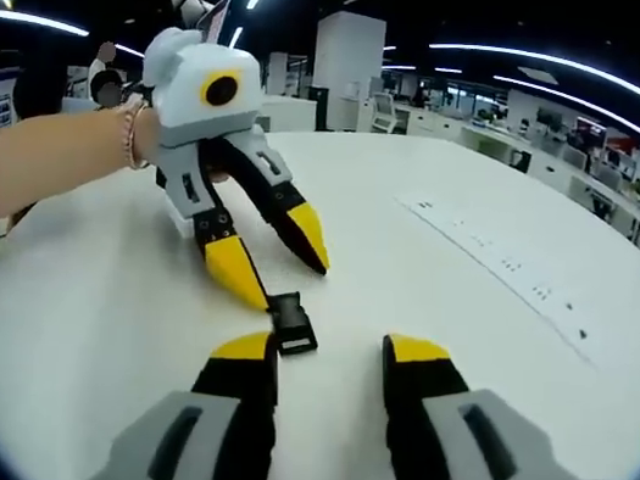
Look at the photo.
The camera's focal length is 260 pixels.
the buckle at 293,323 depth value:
133 mm
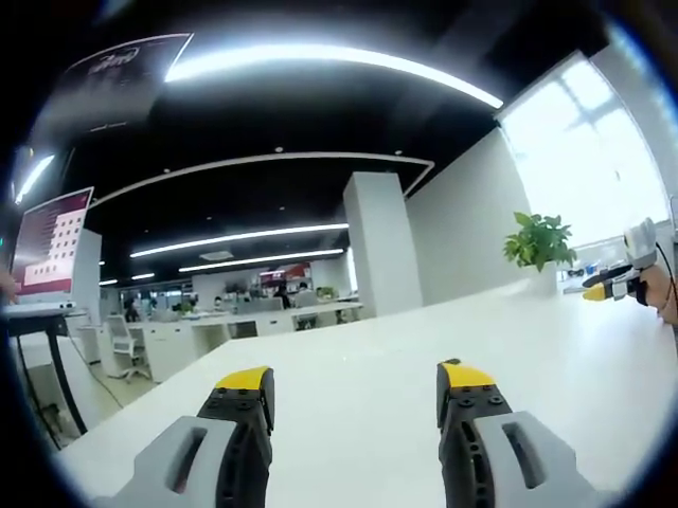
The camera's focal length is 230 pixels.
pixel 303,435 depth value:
199 mm
